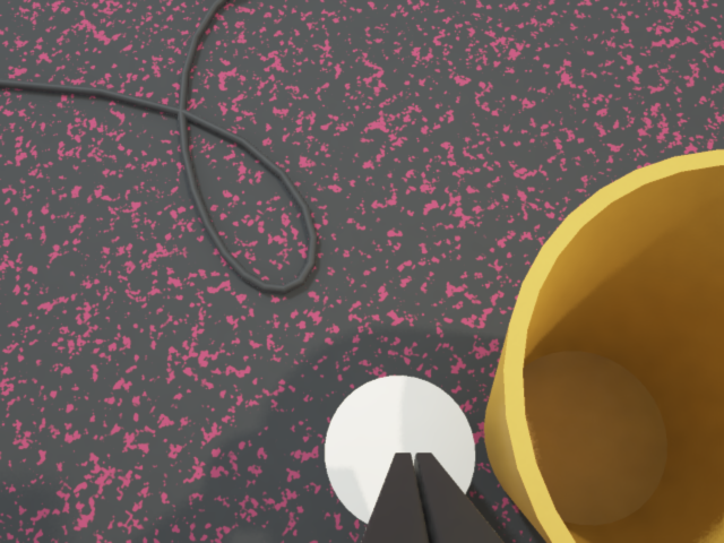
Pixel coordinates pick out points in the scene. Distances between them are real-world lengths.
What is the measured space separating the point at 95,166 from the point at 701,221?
21.2cm

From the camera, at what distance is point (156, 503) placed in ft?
0.655

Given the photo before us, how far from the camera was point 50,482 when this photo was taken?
203mm

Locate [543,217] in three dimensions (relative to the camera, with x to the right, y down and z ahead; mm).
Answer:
(67, -20, 224)

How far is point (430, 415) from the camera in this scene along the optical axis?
12.3cm

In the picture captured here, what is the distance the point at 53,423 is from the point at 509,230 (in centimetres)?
17.5

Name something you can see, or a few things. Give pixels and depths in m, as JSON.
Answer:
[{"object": "cylinder", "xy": [389, 430], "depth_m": 0.123}, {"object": "cup", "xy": [621, 365], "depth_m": 0.202}]

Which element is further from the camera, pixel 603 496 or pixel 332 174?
pixel 332 174

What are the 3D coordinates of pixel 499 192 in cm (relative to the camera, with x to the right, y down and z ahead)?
(5.2, -3.0, 22.8)

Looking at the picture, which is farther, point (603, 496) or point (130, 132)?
point (130, 132)

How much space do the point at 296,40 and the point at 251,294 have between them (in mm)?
111

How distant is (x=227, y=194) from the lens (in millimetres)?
233

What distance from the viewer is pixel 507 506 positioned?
0.638 feet

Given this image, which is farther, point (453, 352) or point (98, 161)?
point (98, 161)

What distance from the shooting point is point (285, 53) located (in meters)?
0.252

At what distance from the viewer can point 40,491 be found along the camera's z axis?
0.665 feet

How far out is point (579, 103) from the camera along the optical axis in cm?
23.8

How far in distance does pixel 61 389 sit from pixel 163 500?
0.178ft
